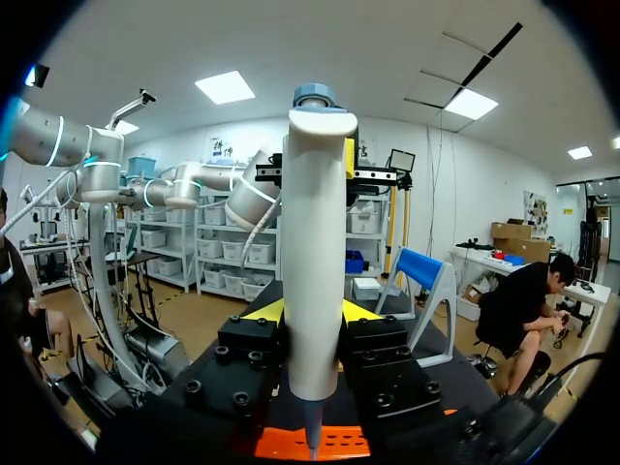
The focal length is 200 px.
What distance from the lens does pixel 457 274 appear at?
2.50m

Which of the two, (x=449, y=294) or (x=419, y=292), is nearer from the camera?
(x=449, y=294)

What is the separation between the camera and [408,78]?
1.59 m

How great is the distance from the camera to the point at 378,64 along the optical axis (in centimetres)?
146.0

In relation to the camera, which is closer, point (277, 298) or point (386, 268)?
point (277, 298)

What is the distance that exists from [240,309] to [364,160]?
250.0 cm

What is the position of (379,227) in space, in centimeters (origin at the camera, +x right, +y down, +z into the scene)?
(84.2, 0.7, 255.1)

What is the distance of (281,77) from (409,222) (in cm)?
245.6

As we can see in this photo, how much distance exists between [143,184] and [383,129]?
2.91 meters

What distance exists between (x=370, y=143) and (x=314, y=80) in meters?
1.20

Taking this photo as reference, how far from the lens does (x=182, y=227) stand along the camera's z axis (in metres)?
2.30

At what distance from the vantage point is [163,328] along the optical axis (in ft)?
4.56

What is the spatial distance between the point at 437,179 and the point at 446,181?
164 millimetres

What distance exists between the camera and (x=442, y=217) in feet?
8.48

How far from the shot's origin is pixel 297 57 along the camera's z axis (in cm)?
146.7

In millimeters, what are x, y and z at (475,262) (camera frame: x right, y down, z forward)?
(1809, 398, 1744)

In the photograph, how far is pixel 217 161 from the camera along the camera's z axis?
2806 mm

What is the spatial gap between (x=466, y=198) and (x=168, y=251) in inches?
181.46

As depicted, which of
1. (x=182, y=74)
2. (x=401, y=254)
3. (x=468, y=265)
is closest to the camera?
(x=401, y=254)

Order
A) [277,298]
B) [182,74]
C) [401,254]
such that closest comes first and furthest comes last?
[401,254]
[277,298]
[182,74]

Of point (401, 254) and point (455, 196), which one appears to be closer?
point (401, 254)

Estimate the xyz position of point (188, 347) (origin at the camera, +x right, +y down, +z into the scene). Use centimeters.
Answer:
(-106.1, 102.0, 125.9)

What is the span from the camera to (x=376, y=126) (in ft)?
8.62
